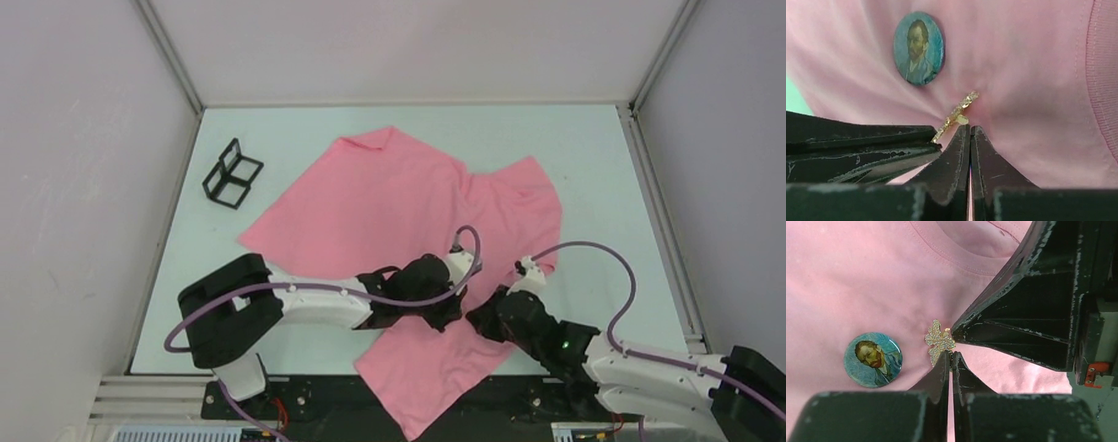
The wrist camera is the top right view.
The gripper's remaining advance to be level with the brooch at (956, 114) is 0.9 inches.
